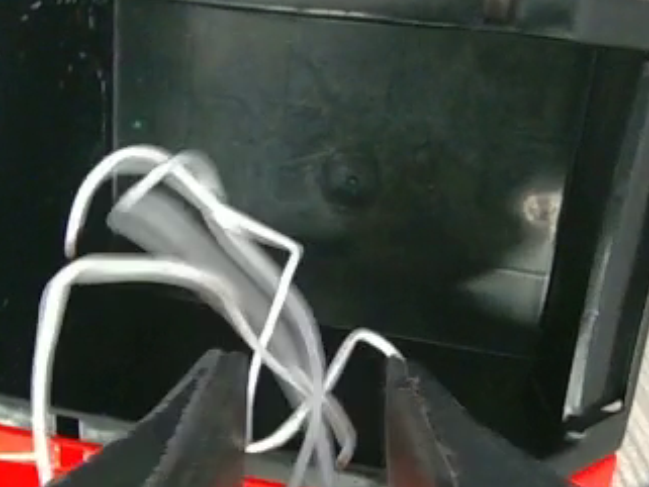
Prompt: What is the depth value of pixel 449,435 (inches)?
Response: 4.1

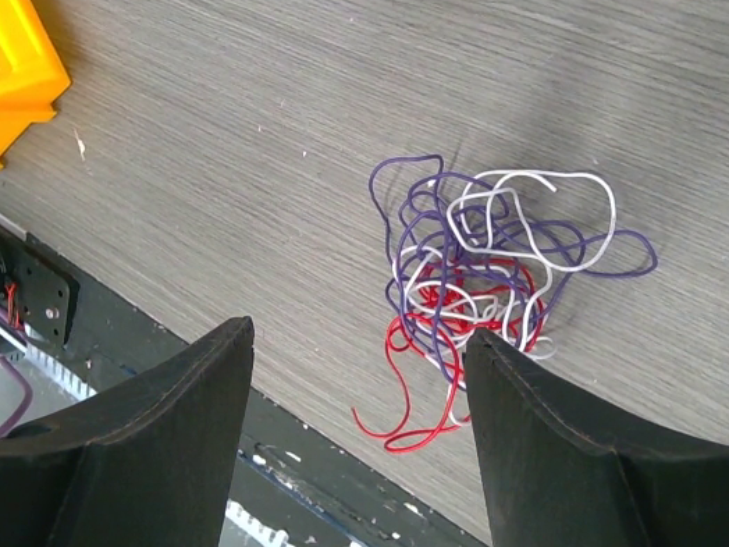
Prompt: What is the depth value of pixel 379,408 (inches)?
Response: 13.6

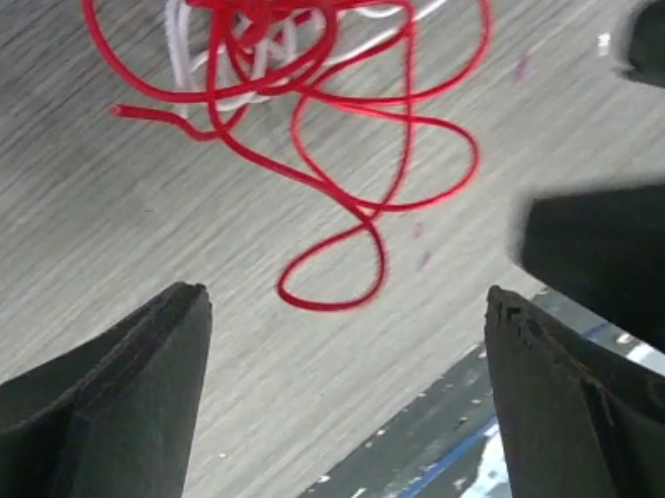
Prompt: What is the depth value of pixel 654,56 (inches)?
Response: 4.2

